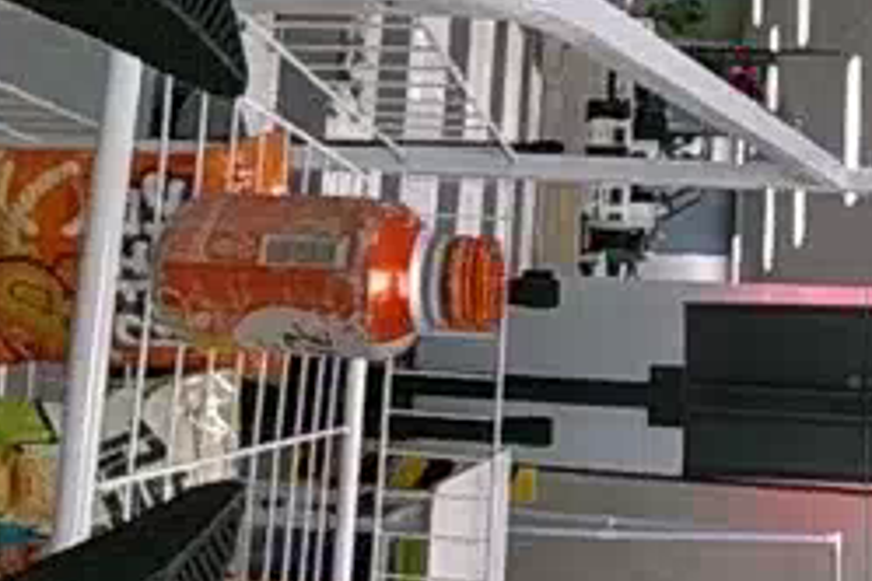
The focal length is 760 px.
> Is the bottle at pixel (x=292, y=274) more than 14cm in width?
no
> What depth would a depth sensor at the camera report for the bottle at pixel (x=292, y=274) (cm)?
~28.2cm
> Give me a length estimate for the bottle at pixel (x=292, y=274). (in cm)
~13.3cm
